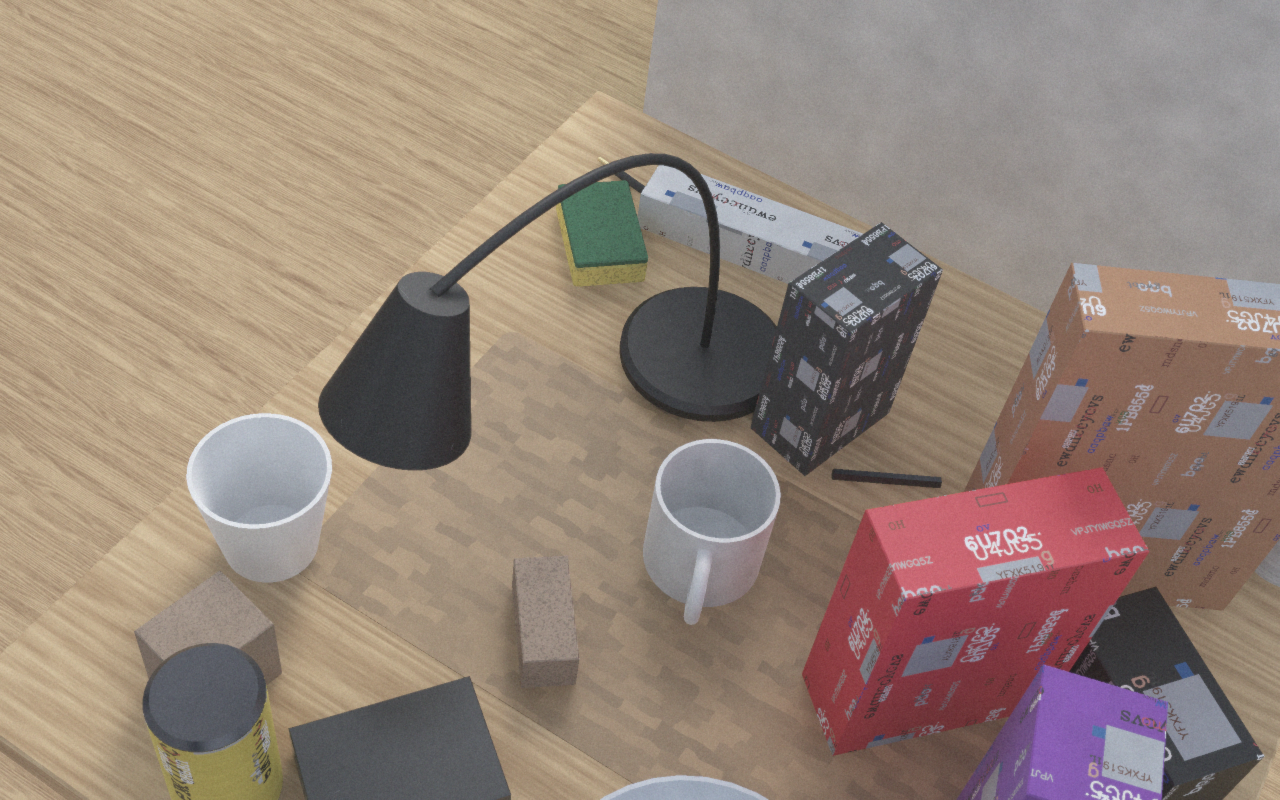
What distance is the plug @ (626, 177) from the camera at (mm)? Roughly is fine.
1285

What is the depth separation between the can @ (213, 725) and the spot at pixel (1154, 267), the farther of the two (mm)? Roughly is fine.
485

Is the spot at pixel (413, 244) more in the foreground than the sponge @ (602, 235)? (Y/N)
N.

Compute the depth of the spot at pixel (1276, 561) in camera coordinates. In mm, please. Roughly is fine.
1084

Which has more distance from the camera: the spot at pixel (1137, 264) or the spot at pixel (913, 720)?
spot at pixel (1137, 264)

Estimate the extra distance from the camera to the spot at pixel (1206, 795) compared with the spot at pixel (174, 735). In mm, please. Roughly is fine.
137

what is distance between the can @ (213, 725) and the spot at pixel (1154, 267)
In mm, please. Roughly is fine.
878

